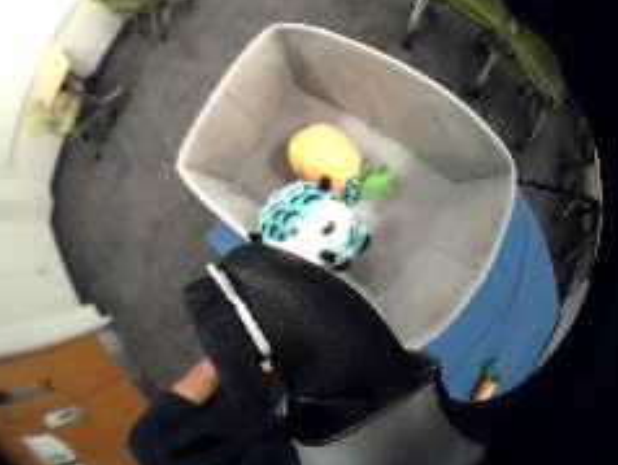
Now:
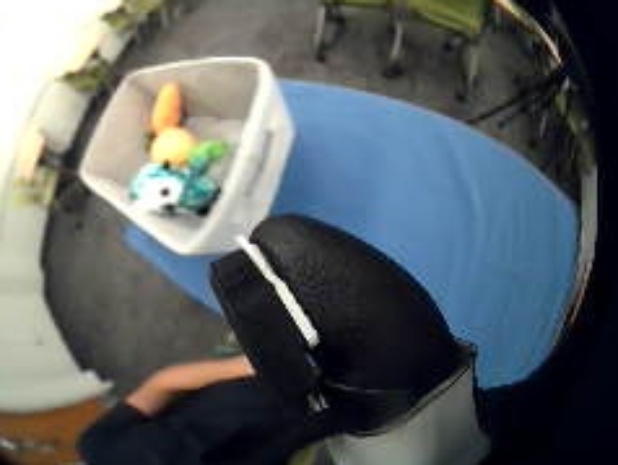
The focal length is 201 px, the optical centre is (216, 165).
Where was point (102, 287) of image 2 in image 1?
[118, 223]
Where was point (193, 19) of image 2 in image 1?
out of view
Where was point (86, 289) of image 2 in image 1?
[101, 222]
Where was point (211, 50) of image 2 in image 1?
out of view
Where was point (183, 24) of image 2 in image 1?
out of view
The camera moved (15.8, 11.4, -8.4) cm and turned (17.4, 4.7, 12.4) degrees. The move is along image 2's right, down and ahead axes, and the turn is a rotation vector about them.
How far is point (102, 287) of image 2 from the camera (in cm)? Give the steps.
Match in image 1: (118, 223)
Lens distortion: too large to triangulate
Depth ≈ 139.4 cm
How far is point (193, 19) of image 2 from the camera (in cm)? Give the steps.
Match in image 1: out of view, so can't triangulate
Depth ≈ 201.0 cm
